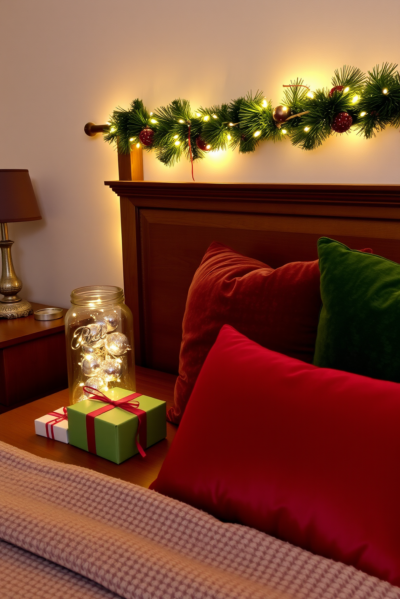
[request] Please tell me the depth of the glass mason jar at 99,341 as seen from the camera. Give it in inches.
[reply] That's 58.7 in.
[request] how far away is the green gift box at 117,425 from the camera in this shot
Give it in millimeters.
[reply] 1311 mm or so.
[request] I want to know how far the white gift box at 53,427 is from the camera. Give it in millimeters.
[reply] Maybe 1421 mm.
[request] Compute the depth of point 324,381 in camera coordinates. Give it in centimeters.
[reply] Looks like 108.5 cm.
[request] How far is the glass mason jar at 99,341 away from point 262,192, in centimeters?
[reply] Best guess: 43.1 cm.
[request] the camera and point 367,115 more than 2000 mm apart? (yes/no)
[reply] No.
